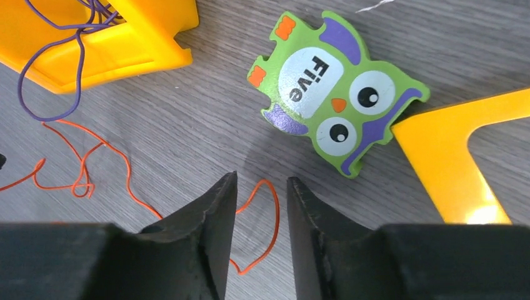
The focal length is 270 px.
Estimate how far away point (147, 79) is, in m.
0.185
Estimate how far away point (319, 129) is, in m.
0.121
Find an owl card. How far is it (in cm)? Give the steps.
Location: (339, 93)
Edge pixels: (276, 45), (390, 139)
Size in pixels = sqrt((390 - 276)^2 + (139 - 45)^2) = 148 px
True size ≈ 6.4 cm
Depth = focal length * true size / size in pixels = 270 * 6.4 / 148 = 11.7 cm
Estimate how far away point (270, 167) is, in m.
0.157
